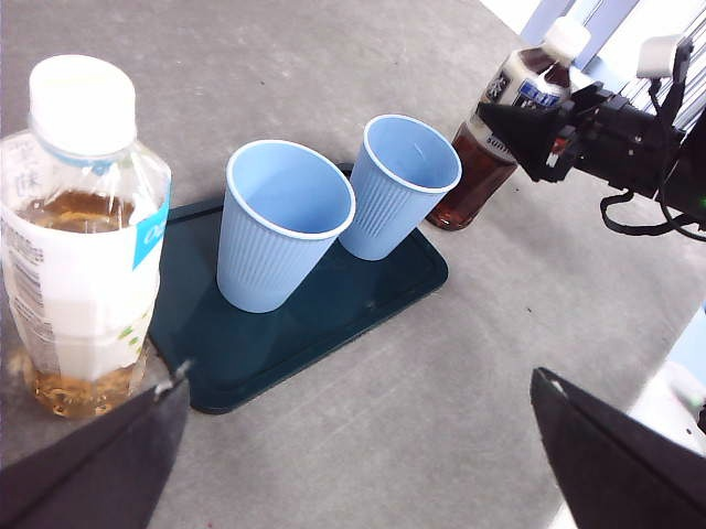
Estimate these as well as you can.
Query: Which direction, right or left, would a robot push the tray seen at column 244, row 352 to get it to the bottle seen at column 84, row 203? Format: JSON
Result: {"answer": "left"}
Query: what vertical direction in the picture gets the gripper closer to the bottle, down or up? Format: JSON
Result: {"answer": "up"}
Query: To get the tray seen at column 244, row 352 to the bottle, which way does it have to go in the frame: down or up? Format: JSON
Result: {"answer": "up"}
